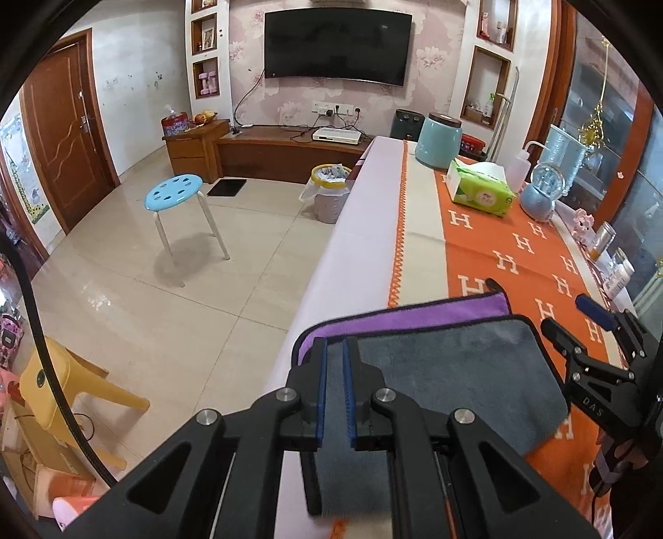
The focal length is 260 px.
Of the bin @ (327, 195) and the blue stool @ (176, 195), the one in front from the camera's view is the blue stool.
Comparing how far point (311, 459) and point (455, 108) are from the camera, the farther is point (455, 108).
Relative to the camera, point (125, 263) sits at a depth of 1.3 m.
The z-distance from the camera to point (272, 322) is 1.1 m.
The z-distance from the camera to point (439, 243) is 0.4 m.
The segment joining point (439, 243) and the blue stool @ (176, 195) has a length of 1.1 m.
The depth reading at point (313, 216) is 1.6 m.
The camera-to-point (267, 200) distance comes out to 1.8 m.
